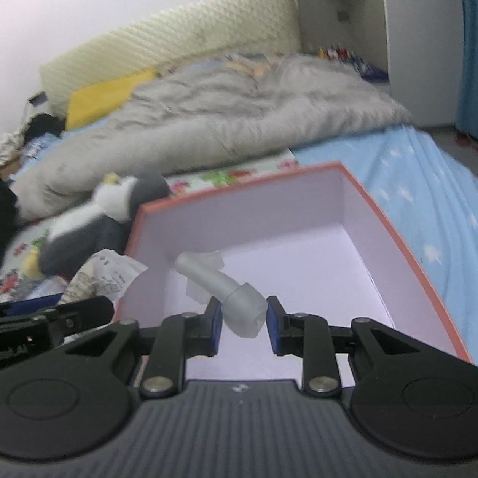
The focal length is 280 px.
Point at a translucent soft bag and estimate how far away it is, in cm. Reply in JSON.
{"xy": [233, 294], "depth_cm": 13.6}
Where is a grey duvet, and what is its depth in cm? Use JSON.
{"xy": [237, 110], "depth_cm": 77.1}
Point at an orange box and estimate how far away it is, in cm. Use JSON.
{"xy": [415, 262], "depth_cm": 22.9}
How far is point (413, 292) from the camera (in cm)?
24.0
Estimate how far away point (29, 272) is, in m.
0.379
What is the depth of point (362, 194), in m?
0.334
